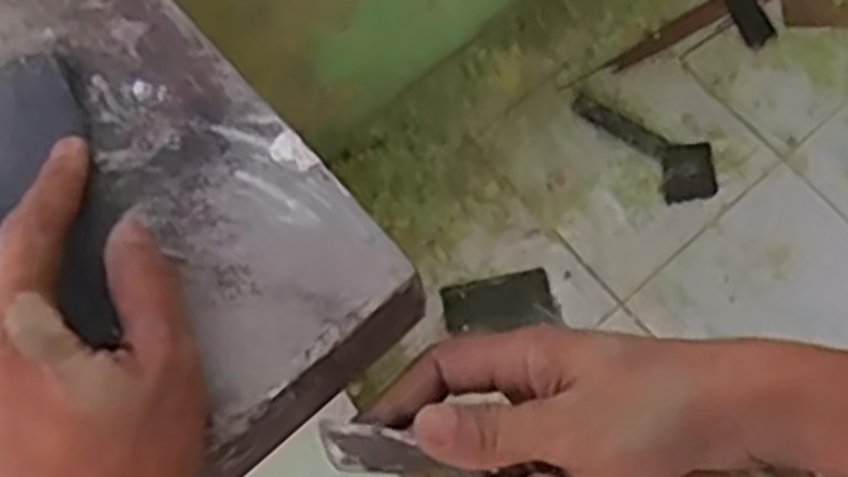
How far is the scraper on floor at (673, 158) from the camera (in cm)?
142.5
